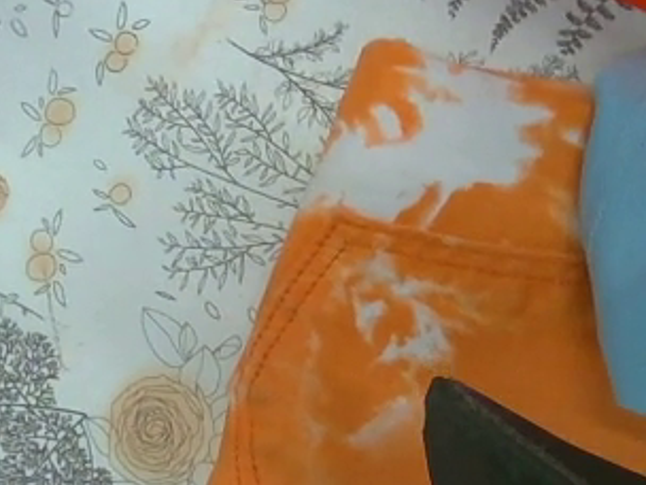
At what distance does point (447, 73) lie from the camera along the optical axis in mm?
255

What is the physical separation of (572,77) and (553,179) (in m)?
0.054

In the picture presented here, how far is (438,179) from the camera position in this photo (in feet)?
0.831

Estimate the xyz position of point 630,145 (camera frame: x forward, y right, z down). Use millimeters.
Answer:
(237, 80, -25)

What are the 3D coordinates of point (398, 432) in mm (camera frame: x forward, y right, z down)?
(255, 22, 57)

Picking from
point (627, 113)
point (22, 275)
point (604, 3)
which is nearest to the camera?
point (627, 113)

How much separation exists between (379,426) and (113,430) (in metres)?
0.102

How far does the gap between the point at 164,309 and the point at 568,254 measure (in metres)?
0.137

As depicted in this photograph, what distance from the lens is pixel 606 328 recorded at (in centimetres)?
21.8

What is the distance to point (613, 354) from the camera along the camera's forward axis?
0.214 meters

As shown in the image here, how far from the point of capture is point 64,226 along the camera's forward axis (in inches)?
12.20

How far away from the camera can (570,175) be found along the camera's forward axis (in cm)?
24.8

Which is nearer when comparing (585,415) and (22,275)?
(585,415)

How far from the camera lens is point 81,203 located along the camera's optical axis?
0.310m

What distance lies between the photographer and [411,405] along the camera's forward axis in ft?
0.838

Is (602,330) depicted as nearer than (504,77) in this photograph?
Yes

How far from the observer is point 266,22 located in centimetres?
30.8

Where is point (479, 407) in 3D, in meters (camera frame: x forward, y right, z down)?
(0.130, 0.023, 0.025)

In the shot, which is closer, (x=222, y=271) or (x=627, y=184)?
(x=627, y=184)

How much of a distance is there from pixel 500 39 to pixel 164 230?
0.132m

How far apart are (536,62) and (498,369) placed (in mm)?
105

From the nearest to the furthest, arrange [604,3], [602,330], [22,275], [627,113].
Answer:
1. [602,330]
2. [627,113]
3. [604,3]
4. [22,275]

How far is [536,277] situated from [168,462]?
0.457 ft
